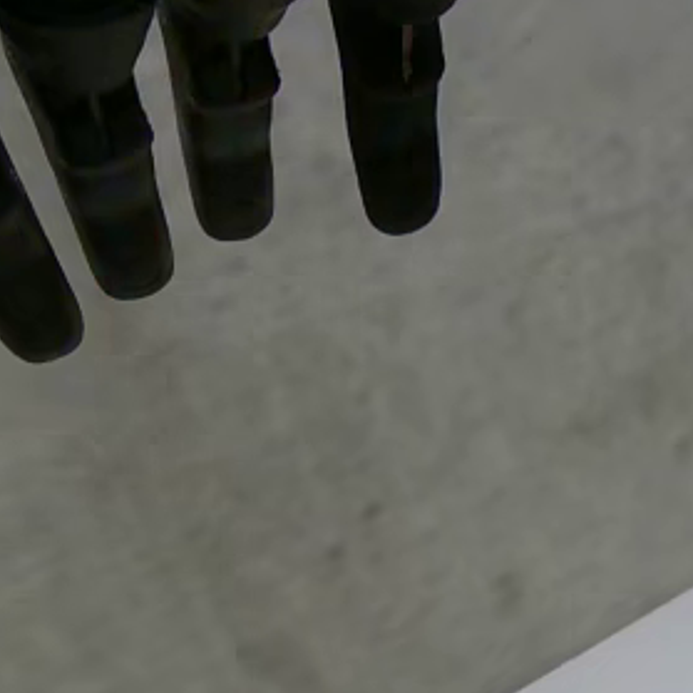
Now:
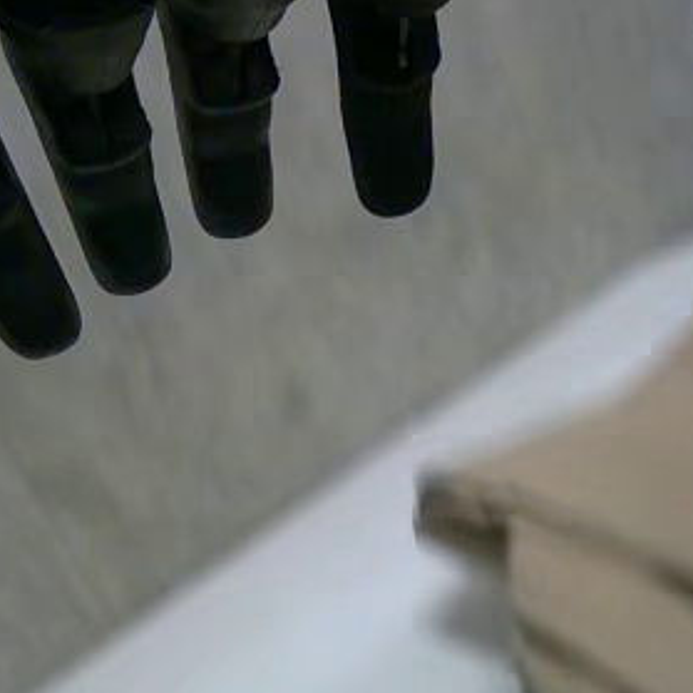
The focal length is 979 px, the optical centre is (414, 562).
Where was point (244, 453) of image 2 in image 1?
[452, 639]
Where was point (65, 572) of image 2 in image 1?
out of view
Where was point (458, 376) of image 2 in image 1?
[677, 576]
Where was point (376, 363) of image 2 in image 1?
[594, 558]
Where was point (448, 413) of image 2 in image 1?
[665, 614]
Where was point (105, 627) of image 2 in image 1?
out of view
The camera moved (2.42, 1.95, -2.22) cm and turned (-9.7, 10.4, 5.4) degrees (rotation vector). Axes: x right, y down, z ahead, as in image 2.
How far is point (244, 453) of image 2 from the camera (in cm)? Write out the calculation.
Match in image 1: (452, 639)
Lens distortion: small
With the camera's turn undone = (452, 639) rotated by (9.7, -10.4, -5.4) degrees = (272, 477)
Disparity in x = 272 - 244 = 28 px
Pixels from centre = 272 - 414 = -142 px
Depth = (focal length * move right - pixels from centre * move ahead) / disparity = (979 * 2.42 - (-142) * (-2.22)) / 28 = (2369.18 - 315.24) / 28 = 2053.94 / 28 = 73.4 cm
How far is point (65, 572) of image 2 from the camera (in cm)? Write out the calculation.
Match in image 1: out of view, so can't triangulate
Depth: about 65.8 cm
